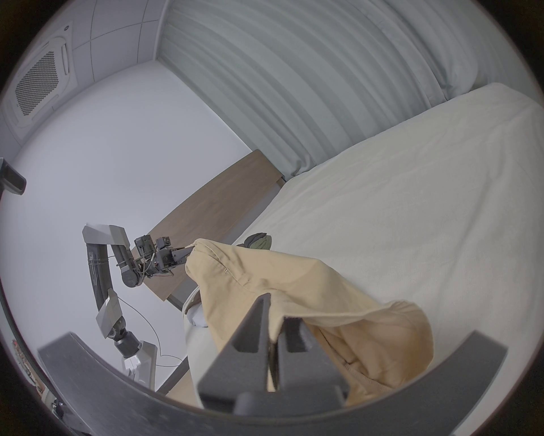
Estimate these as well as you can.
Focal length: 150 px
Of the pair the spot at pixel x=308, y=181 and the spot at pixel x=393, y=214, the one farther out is the spot at pixel x=308, y=181.
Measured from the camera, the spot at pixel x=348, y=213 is 402 millimeters away.
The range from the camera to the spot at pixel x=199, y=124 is 1231 millimeters.
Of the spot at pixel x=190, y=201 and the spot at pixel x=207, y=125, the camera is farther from the spot at pixel x=207, y=125.
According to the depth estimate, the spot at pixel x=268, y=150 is 1357 millimeters from the camera.
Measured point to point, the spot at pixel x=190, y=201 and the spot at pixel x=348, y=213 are 1045 millimeters apart.
